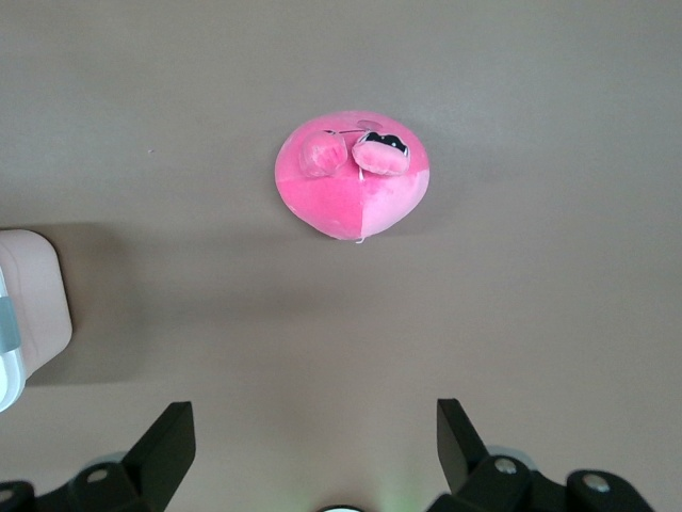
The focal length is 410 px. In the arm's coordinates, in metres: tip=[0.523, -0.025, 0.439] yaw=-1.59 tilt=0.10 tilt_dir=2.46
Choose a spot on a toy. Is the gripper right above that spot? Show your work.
Toy: pixel (352, 170)
Spot straight below the gripper: (351, 240)
Error right in the image ~ 0.007 m
Error up in the image ~ 0.097 m
Image right, in the arm's axes = (cos(yaw), sin(yaw)) = (cos(-1.59), sin(-1.59)) = (-0.019, -1.000)
Image up, in the arm's axes = (-sin(yaw), cos(yaw)) = (1.000, -0.019)
Move = error right * image right + error up * image up = 0.007 * (-0.019, -1.000) + 0.097 * (1.000, -0.019) = (0.097, -0.009) m
Goal = tip + move = (0.523, -0.025) + (0.097, -0.009) = (0.620, -0.034) m
Length of the move = sqrt(0.097**2 + (-0.009)**2) = 0.097 m
Lined up (within 0.02 m)? 0.097 >= 0.02, so no
